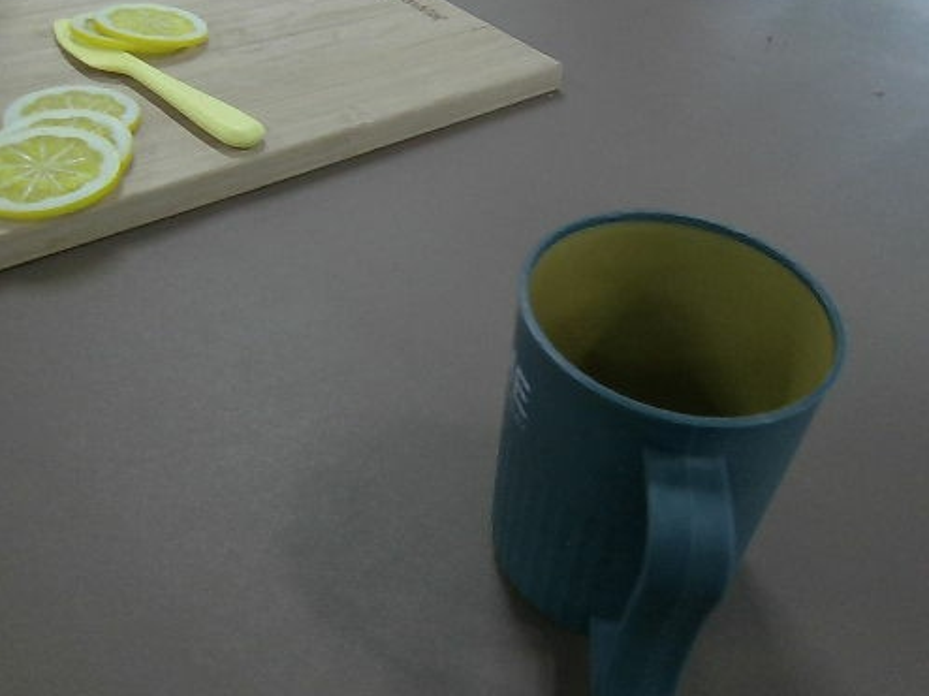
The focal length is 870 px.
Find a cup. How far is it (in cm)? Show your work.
Position in the image: (679, 350)
Endpoints: (536, 606), (726, 228)
Span in the image = sqrt((726 - 536)^2 + (606 - 228)^2) = 423 px
Physical span ≈ 11.9 cm
Depth = focal length * physical span / span in the image = 870 * 11.9 / 423 = 24.5 cm
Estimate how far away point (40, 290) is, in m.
0.337
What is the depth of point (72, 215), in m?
0.347
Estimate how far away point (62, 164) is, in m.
0.359
